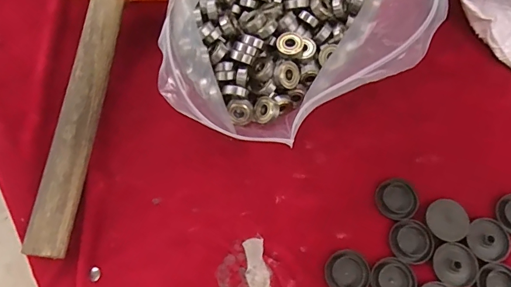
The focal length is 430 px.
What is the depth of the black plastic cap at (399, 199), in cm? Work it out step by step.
Edge pixels: (374, 199), (418, 199)
True span ≈ 3.5 cm
Apparent span = 418 − 374 = 44 px
Distance from the camera = focal length × true span ÷ apparent span = 430 × 3.5 ÷ 44 = 34.2 cm
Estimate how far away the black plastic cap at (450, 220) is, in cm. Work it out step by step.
Edge pixels: (425, 220), (469, 220)
True span ≈ 3.4 cm
Apparent span = 469 − 425 = 44 px
Distance from the camera = focal length × true span ÷ apparent span = 430 × 3.4 ÷ 44 = 33.2 cm
